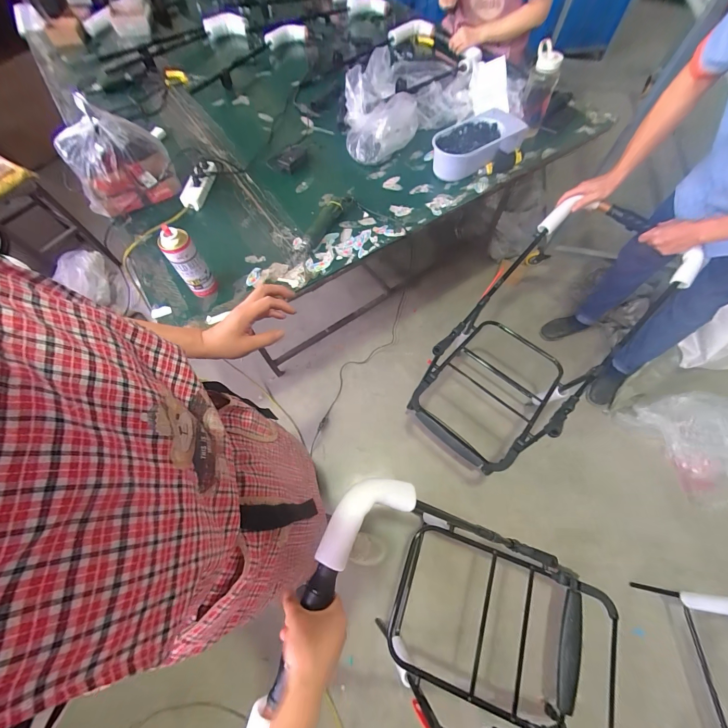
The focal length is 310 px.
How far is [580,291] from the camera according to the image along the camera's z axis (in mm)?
1562

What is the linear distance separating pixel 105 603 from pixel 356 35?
1.619 meters

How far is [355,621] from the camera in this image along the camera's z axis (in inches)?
43.48

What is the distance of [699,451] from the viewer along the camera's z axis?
1.197 metres

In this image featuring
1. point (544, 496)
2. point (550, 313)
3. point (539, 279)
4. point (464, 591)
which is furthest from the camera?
point (539, 279)

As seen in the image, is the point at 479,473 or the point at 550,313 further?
the point at 550,313

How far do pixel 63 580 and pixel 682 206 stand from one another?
5.049 ft

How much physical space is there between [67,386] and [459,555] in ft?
4.222

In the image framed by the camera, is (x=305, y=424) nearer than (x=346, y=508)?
No

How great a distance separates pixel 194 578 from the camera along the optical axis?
9.10 inches

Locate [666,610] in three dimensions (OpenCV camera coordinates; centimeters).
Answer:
(102.6, 83.4, 105.4)

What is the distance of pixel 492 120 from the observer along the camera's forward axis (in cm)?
100.9

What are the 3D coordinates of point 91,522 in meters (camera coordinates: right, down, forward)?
(-0.153, 0.089, 0.175)

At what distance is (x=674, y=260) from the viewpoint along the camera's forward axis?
1.223 m

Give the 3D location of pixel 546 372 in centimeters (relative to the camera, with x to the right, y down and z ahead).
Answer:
(91.5, 4.3, 155.9)

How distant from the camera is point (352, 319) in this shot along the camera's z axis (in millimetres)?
1430

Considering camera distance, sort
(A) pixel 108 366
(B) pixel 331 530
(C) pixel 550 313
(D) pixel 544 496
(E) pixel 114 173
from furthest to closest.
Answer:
1. (C) pixel 550 313
2. (D) pixel 544 496
3. (E) pixel 114 173
4. (B) pixel 331 530
5. (A) pixel 108 366

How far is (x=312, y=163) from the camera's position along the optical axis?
2.961ft

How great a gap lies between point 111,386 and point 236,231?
77.4 cm

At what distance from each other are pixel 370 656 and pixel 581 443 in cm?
111.7

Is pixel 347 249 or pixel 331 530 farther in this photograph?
pixel 347 249

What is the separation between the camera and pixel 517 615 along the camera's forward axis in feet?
3.408

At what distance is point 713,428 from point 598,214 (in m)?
1.187
